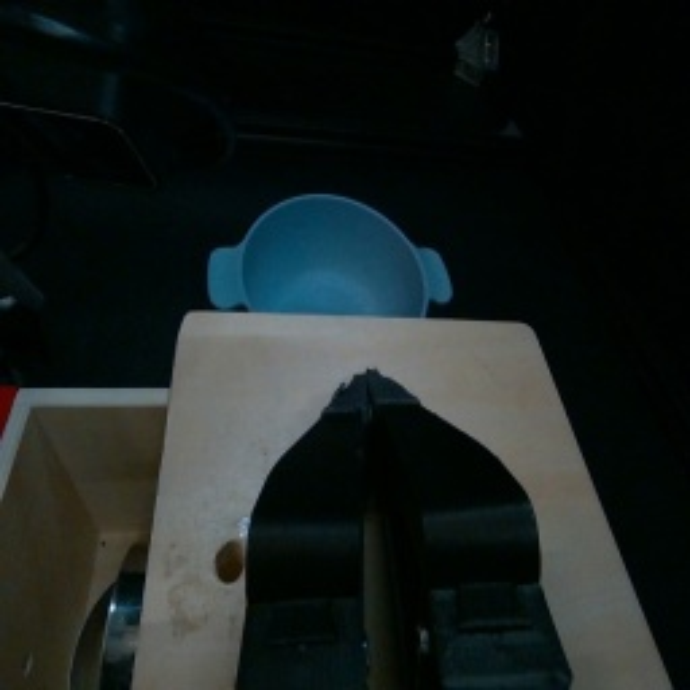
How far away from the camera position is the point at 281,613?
0.233 feet

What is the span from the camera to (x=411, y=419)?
10.5cm

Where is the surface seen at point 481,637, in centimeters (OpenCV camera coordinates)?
(2.2, 3.5, 6.7)

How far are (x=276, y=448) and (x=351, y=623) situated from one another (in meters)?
0.089

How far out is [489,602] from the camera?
0.232 feet

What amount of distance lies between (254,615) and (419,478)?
0.117ft

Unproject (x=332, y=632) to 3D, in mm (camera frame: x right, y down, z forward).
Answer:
(-2, 35, 69)

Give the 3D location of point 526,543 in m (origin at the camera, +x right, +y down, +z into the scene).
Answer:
(0.031, 0.025, 0.071)

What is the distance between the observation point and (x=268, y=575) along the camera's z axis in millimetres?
72

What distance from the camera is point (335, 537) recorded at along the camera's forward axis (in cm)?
7.2

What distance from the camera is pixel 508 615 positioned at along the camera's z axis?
69 mm

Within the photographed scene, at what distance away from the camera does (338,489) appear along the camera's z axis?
81mm

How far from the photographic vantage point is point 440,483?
0.266ft

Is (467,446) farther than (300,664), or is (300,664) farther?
(467,446)

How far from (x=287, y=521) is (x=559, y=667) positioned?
46 mm

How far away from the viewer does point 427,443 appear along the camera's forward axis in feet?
0.309
